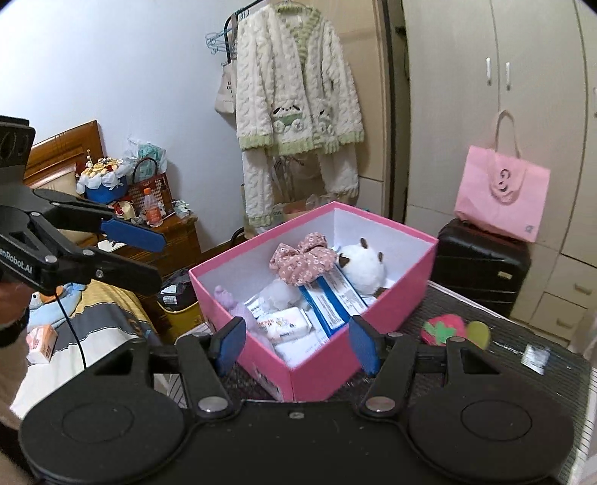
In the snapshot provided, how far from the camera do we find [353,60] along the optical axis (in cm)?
109.2

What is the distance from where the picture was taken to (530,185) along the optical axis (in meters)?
0.674

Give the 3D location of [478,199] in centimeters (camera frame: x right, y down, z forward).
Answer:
(60.4, -15.4, 80.5)

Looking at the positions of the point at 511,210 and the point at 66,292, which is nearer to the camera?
the point at 511,210

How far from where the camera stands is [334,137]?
116.9 centimetres

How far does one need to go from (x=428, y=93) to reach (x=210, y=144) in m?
1.157

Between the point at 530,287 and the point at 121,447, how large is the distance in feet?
4.266

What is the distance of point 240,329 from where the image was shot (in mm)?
124

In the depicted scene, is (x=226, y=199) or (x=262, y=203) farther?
(x=226, y=199)

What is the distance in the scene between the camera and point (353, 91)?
1.082 meters

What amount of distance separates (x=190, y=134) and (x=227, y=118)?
247 millimetres

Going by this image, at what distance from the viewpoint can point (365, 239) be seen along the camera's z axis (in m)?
0.477

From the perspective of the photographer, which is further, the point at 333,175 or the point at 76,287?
the point at 333,175

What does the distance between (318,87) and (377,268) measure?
0.919m

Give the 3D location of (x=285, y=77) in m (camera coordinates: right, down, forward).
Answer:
(-0.048, -0.623, 0.935)

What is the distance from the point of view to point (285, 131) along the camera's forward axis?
101.9 centimetres

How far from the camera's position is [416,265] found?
32.9 centimetres

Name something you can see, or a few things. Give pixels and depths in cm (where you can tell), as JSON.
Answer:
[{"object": "pink box", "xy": [327, 370], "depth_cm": 25.6}, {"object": "small white packet", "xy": [536, 355]}, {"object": "strawberry plush", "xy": [444, 328], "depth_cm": 32.3}, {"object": "white plush", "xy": [363, 263], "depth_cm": 41.9}, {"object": "purple plush", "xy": [234, 305]}, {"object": "black suitcase", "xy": [479, 262], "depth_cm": 79.5}]
